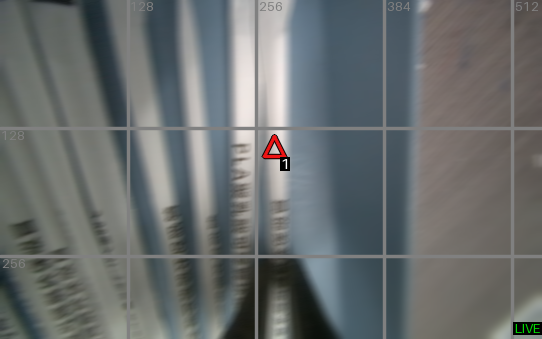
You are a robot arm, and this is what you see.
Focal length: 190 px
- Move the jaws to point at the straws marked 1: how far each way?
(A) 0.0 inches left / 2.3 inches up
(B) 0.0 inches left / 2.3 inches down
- (A)
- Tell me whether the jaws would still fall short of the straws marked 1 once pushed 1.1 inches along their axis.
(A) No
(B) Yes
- (A)
